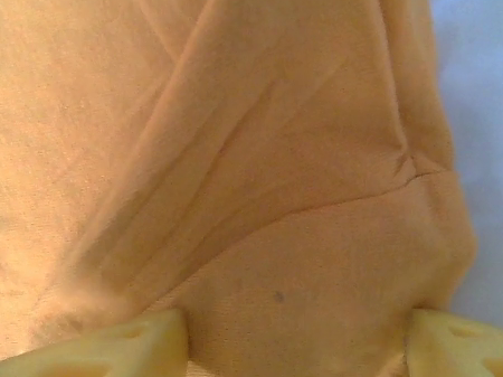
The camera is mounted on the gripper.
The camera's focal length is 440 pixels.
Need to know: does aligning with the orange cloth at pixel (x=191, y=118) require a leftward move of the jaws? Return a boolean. true
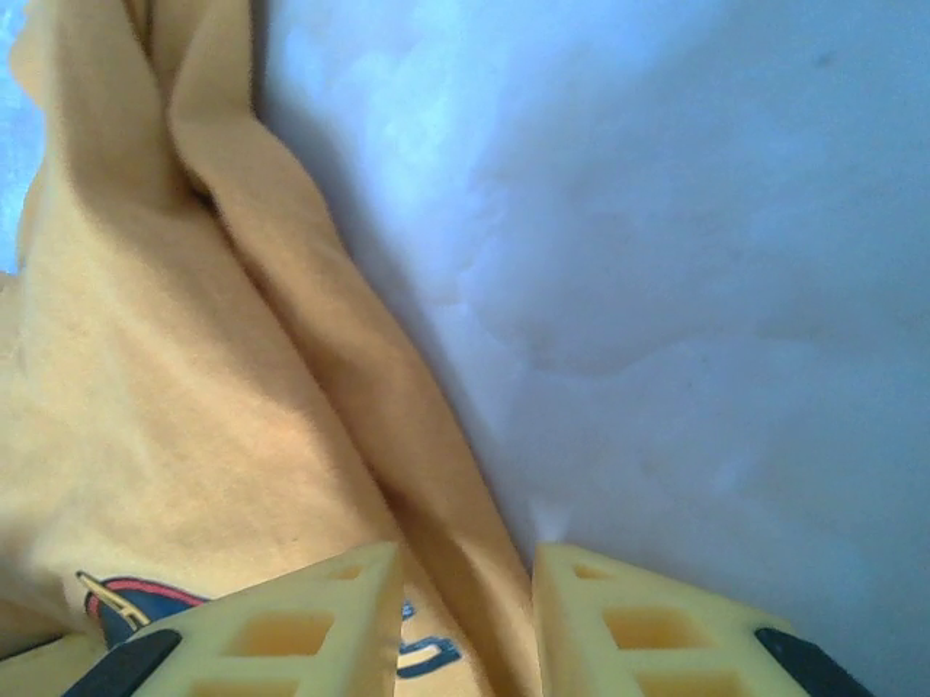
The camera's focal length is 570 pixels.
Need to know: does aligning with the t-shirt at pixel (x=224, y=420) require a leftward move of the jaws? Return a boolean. true
